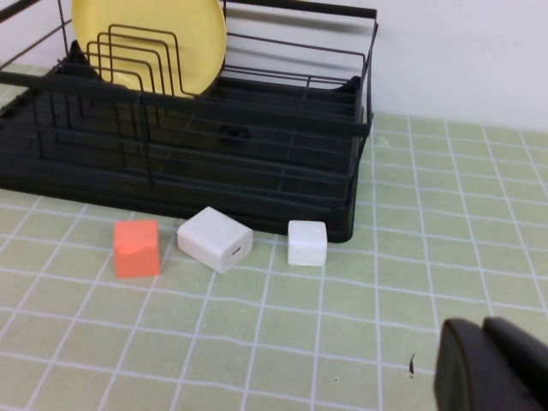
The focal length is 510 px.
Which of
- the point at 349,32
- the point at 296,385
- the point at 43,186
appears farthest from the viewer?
the point at 349,32

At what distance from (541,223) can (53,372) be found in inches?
20.33

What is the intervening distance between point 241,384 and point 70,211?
248 mm

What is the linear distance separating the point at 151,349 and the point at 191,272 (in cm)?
8.5

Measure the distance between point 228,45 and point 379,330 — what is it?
18.26 inches

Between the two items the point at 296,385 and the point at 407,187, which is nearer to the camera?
the point at 296,385

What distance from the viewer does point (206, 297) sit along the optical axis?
1.472 ft

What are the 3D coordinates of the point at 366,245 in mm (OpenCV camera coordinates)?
(101, 34, 523)

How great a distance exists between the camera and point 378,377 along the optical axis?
1.338ft

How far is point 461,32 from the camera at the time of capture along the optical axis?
0.671 metres

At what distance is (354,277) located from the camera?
0.486 meters

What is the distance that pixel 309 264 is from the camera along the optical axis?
491 millimetres

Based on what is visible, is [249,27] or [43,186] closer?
[43,186]

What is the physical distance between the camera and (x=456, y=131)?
0.717 meters

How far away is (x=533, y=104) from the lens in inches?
28.28

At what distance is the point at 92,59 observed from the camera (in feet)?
2.139

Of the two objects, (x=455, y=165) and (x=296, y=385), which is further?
(x=455, y=165)

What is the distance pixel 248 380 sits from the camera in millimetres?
394

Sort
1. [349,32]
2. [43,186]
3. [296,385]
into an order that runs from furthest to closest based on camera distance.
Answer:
[349,32], [43,186], [296,385]

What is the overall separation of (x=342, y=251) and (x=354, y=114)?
0.811 feet

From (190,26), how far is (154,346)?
40.2cm

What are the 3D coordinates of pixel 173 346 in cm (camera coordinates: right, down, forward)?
(-7.4, 10.6, 40.9)

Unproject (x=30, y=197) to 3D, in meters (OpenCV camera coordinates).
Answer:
(-0.237, -0.015, 0.522)
